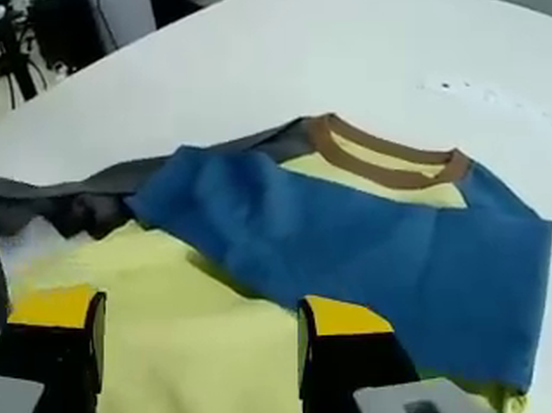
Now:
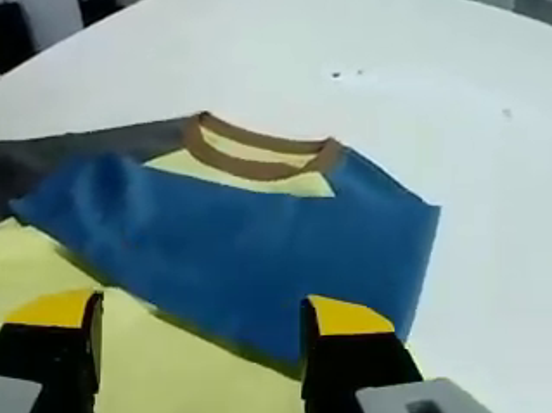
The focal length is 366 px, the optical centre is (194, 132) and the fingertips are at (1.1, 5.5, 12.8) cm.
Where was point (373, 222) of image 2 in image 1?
[502, 237]
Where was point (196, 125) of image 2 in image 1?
[325, 127]
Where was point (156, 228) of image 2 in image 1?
[300, 236]
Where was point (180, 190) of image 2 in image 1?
[321, 196]
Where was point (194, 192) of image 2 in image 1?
[335, 198]
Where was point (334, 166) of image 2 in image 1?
[464, 178]
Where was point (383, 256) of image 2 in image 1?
[510, 273]
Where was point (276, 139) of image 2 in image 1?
[404, 147]
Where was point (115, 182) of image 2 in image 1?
[250, 183]
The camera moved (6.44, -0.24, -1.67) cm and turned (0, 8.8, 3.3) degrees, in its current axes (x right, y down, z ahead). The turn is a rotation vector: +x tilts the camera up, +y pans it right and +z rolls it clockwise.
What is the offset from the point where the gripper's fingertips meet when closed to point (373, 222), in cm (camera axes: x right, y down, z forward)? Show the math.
Same point in image 1: (502, 237)
Lens distortion: too large to triangulate
Depth by eye ≈ 23.3 cm
Right of the camera ≈ 12.8 cm
Down from the camera ≈ 6.4 cm
Offset = (right, down, depth) - fingertips = (12.8, 6.4, 23.3) - (1.1, 5.5, 12.8) = (11.7, 0.9, 10.5) cm
Between the fingers? no
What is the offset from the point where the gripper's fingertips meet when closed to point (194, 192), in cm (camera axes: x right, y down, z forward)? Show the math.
Same point in image 1: (335, 198)
Lens distortion: too large to triangulate
Depth by eye ≈ 27.6 cm
Right of the camera = (x - centre x) × depth / focal length = (194 - 194) × 27.6 / 366 = 0.0 cm
Down from the camera = (y - centre y) × depth / focal length = (192 - 132) × 27.6 / 366 = 4.5 cm
Offset = (right, down, depth) - fingertips = (0.0, 4.5, 27.6) - (1.1, 5.5, 12.8) = (-1.1, -1.0, 14.8) cm
Between the fingers? no
